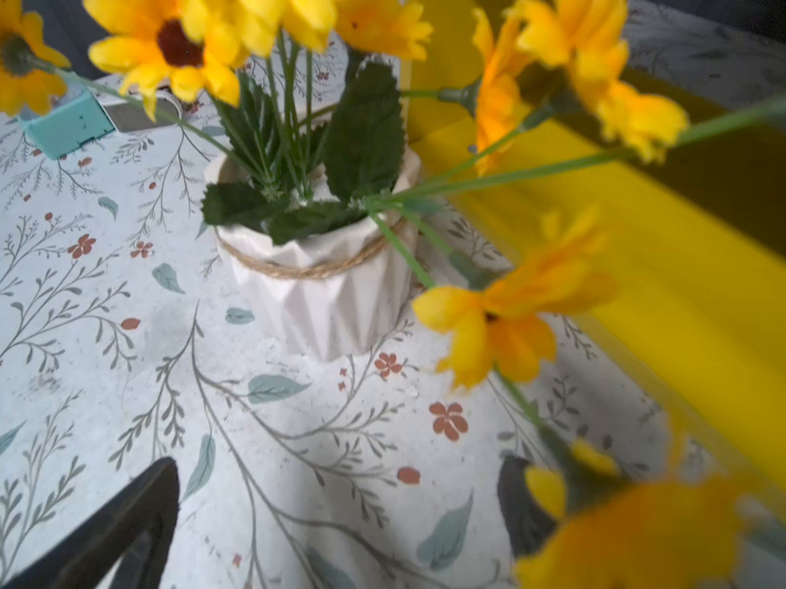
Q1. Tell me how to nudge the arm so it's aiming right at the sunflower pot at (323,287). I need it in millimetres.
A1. left by 9 mm, up by 34 mm

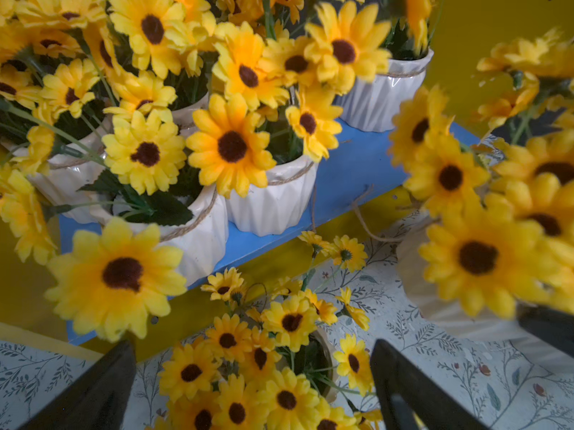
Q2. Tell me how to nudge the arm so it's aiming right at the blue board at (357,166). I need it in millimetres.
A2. right by 126 mm, up by 7 mm

